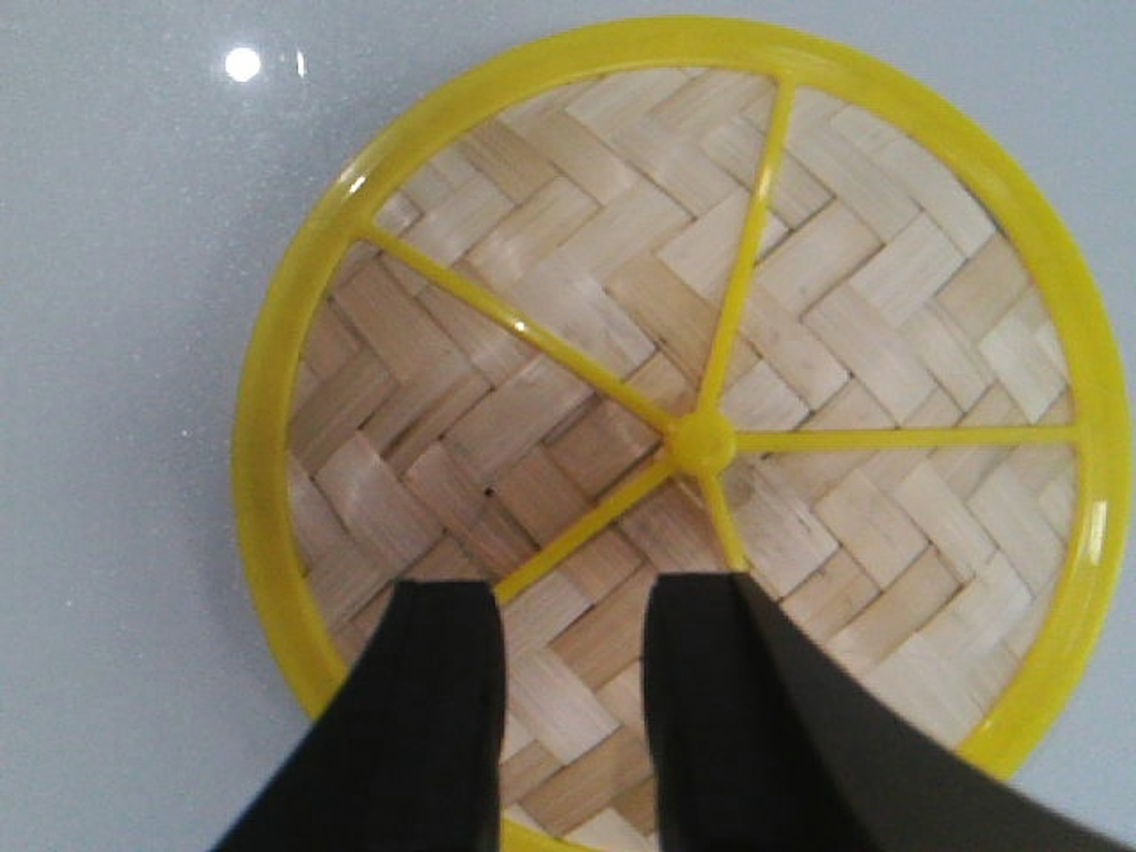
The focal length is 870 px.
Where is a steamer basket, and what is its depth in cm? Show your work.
Pixel: (680, 293)
Opposite edges: (239, 517), (1107, 337)
Apparent size = √((1107 - 239)² + (517 - 337)²) = 886 px
Physical size ≈ 21.5 cm
Depth = focal length · physical size / apparent size = 870 · 21.5 / 886 = 21.1 cm
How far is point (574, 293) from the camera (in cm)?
20.2
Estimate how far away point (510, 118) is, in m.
0.217
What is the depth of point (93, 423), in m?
0.232
